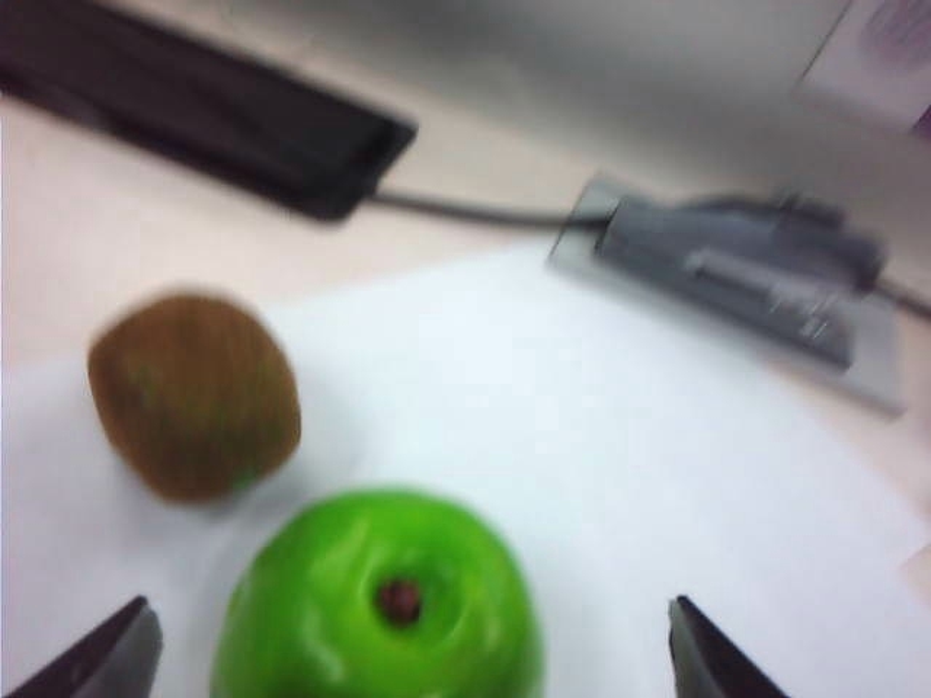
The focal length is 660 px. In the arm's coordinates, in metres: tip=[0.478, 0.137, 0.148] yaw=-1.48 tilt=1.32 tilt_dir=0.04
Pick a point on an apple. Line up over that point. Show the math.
Apple: pixel (380, 604)
Spot straight below the gripper: (378, 691)
Offset right in the picture ≈ -0.002 m
Offset up in the picture ≈ 0.015 m
Picture right, in the arm's axes = (cos(yaw), sin(yaw)) = (cos(-1.48), sin(-1.48)) = (0.091, -0.996)
Picture up, in the arm's axes = (-sin(yaw), cos(yaw)) = (0.996, 0.091)
Move = offset right × picture right + offset up × picture up = -0.002 × (0.091, -0.996) + 0.015 × (0.996, 0.091) = (0.015, 0.003) m
Goal = tip + move = (0.478, 0.137) + (0.015, 0.003) = (0.493, 0.140) m
Length of the move = √(0.015² + 0.003²) = 0.015 m
Lined up to begin with (within 0.02 m)? 0.015 < 0.02, so yes
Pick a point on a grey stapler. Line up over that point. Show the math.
Grey stapler: pixel (755, 275)
Spot straight below the gripper: (378, 691)
Offset right in the picture ≈ 0.162 m
Offset up in the picture ≈ 0.212 m
Picture right, in the arm's axes = (cos(yaw), sin(yaw)) = (cos(-1.48), sin(-1.48)) = (0.091, -0.996)
Picture up, in the arm's axes = (-sin(yaw), cos(yaw)) = (0.996, 0.091)
Move = offset right × picture right + offset up × picture up = 0.162 × (0.091, -0.996) + 0.212 × (0.996, 0.091) = (0.226, -0.142) m
Goal = tip + move = (0.478, 0.137) + (0.226, -0.142) = (0.704, -0.005) m
Length of the move = √(0.226² + (-0.142)²) = 0.267 m
Lined up to begin with (within 0.02 m)? 0.267 ≥ 0.02, so no
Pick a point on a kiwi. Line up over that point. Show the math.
Kiwi: pixel (192, 391)
Spot straight below the gripper: (378, 691)
Offset right in the picture ≈ -0.060 m
Offset up in the picture ≈ 0.079 m
Picture right, in the arm's axes = (cos(yaw), sin(yaw)) = (cos(-1.48), sin(-1.48)) = (0.091, -0.996)
Picture up, in the arm's axes = (-sin(yaw), cos(yaw)) = (0.996, 0.091)
Move = offset right × picture right + offset up × picture up = -0.060 × (0.091, -0.996) + 0.079 × (0.996, 0.091) = (0.073, 0.067) m
Goal = tip + move = (0.478, 0.137) + (0.073, 0.067) = (0.551, 0.204) m
Length of the move = √(0.073² + 0.067²) = 0.099 m
Lined up to begin with (within 0.02 m)? 0.099 ≥ 0.02, so no
